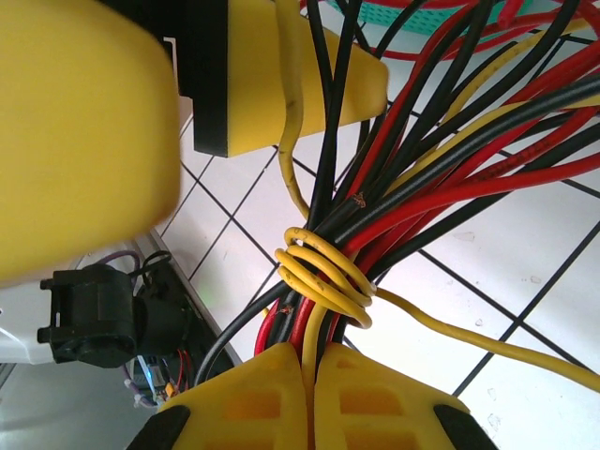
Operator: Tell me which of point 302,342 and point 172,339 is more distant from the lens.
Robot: That would be point 172,339.
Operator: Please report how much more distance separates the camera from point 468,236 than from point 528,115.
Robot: Something like 22.1 cm.
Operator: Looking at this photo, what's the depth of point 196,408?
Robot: Point 196,408 sits about 6.3 cm away.
